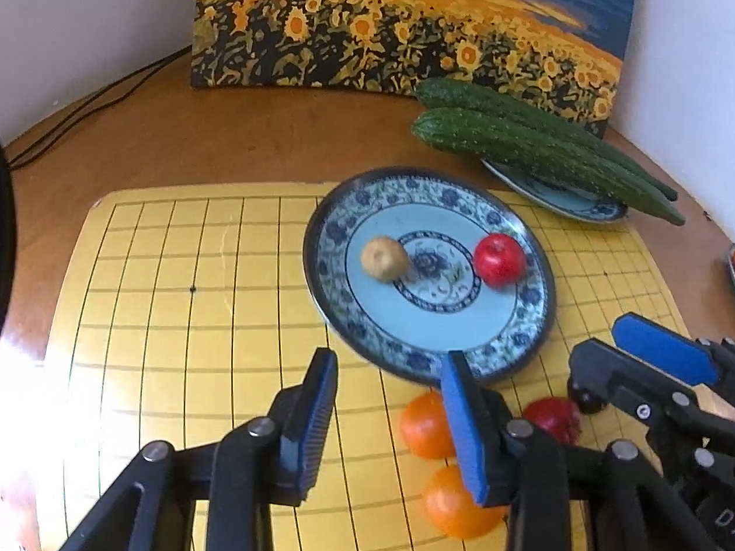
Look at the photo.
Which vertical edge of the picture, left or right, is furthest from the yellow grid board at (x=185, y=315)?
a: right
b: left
a
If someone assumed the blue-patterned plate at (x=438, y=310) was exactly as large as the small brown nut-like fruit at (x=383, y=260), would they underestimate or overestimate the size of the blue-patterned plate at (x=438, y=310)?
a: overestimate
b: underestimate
b
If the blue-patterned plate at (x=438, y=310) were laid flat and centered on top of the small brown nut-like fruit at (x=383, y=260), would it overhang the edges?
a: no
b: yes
b
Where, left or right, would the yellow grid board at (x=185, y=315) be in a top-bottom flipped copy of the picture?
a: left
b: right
a
